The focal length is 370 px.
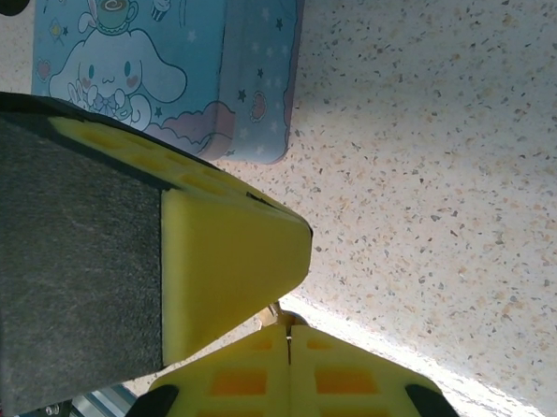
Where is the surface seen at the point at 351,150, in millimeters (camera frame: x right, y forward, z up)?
(43, 215, 34)

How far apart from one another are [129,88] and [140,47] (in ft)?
0.07

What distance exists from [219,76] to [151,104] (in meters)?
0.05

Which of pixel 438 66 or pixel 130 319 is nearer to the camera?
pixel 130 319

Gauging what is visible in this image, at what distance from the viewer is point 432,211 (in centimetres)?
19.3

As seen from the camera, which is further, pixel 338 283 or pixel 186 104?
pixel 338 283

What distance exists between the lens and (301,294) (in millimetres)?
235

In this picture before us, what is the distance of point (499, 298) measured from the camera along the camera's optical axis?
17.7cm

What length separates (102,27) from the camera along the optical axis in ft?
0.70

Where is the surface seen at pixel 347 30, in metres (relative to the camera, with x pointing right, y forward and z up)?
(0.041, 0.214, 0.105)

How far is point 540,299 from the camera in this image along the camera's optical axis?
168mm

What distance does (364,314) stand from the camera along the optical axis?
0.700ft

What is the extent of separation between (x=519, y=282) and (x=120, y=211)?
183mm

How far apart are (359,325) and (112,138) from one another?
178mm

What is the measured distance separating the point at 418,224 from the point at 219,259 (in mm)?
153

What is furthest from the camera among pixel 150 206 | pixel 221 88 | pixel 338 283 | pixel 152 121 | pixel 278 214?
pixel 338 283

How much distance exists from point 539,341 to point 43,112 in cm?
21.4

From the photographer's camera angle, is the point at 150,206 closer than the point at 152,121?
Yes

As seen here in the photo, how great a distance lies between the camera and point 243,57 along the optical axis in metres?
0.18

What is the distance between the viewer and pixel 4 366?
69mm

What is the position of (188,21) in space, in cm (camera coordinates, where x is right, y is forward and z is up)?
(-4.4, 17.8, 9.2)

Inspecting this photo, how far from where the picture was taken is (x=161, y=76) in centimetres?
19.0

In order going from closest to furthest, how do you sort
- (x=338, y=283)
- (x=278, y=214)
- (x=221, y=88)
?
1. (x=278, y=214)
2. (x=221, y=88)
3. (x=338, y=283)
